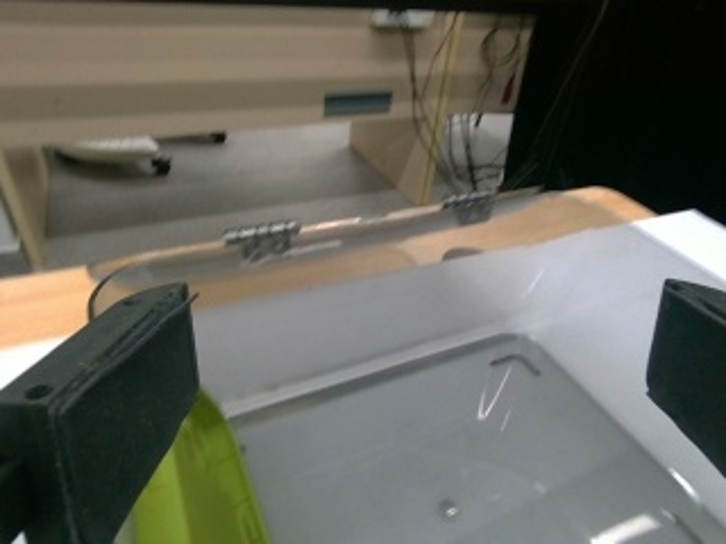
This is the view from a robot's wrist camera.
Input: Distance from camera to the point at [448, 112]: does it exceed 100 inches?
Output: Nope.
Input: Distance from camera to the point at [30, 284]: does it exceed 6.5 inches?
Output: Yep.
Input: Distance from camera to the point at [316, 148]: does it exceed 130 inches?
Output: Nope.
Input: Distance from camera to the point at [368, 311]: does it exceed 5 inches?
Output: Yep.
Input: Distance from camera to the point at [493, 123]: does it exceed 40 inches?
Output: Yep.
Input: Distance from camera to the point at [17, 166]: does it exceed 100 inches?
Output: Nope.
